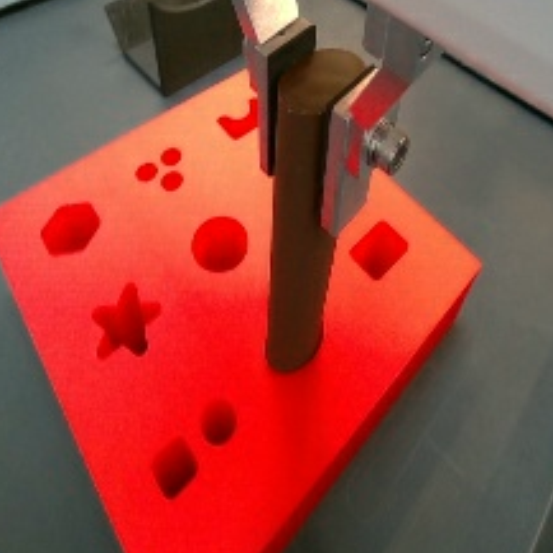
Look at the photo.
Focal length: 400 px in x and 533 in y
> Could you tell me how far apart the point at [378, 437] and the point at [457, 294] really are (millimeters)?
83 millimeters
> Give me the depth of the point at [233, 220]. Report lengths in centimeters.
26.9 centimeters
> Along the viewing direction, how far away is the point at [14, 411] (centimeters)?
25.3 centimeters
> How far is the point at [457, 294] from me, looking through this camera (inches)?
9.6 inches
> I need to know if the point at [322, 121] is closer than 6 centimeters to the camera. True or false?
false
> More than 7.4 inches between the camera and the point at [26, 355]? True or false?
true
